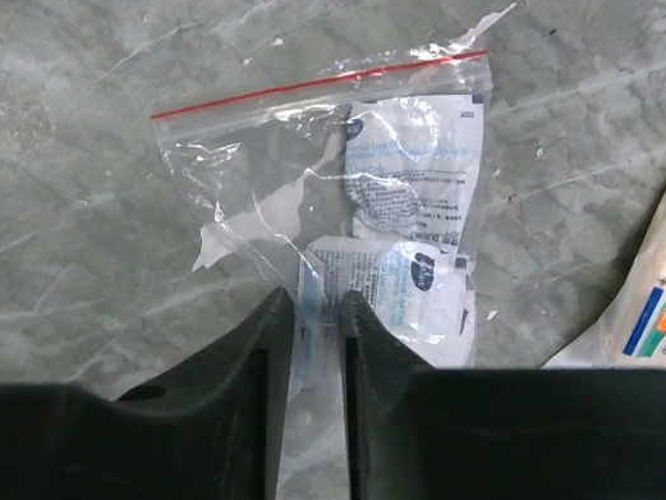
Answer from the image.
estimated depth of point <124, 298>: 145 millimetres.
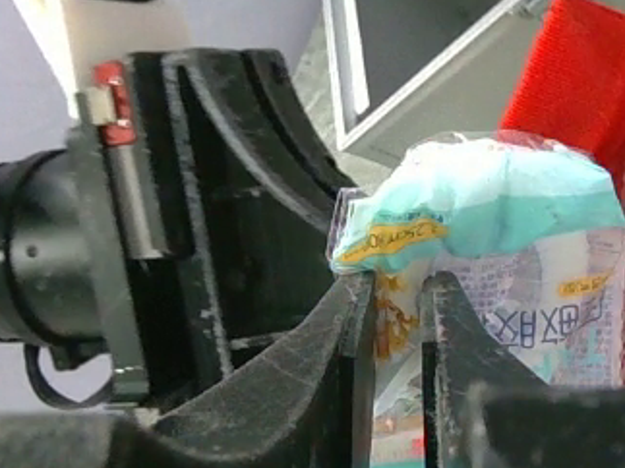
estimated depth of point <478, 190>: 133 millimetres.
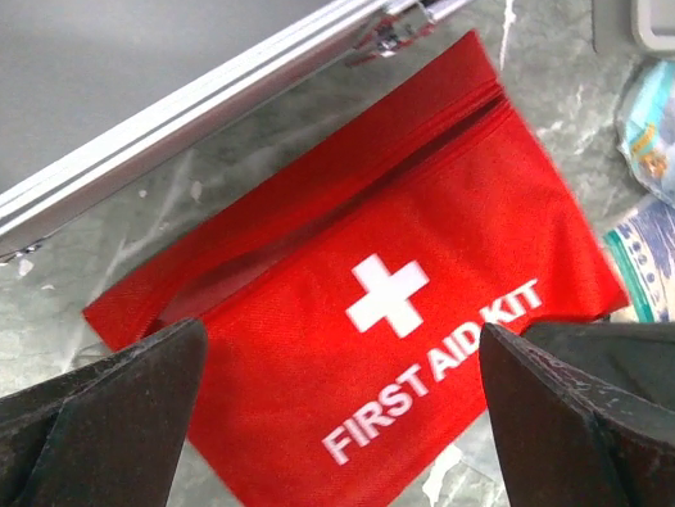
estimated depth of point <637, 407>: 81 millimetres.
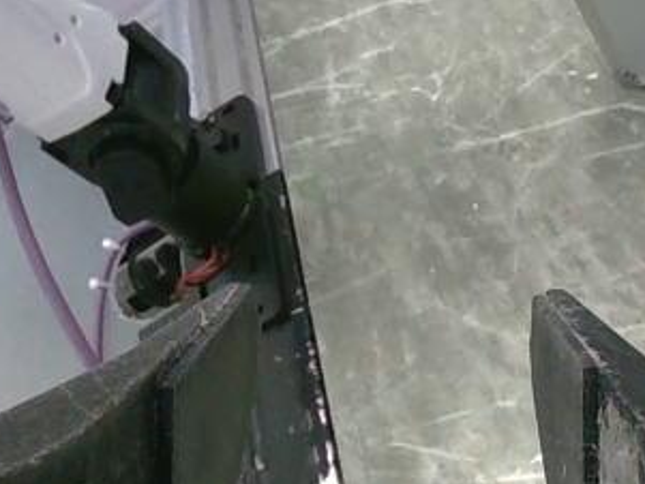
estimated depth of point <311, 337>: 504 millimetres.
